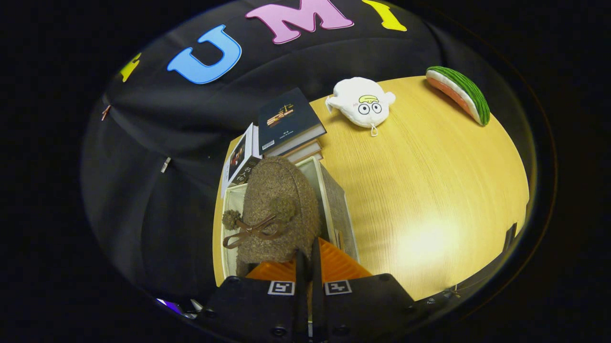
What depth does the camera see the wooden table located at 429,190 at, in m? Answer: 0.263 metres
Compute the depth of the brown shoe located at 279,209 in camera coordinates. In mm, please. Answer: 125 millimetres
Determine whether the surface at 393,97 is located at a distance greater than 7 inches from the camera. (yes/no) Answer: yes
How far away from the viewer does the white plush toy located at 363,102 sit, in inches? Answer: 13.3 inches
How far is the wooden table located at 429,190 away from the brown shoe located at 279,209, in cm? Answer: 31.4 centimetres
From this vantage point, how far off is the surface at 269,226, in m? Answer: 0.119 metres
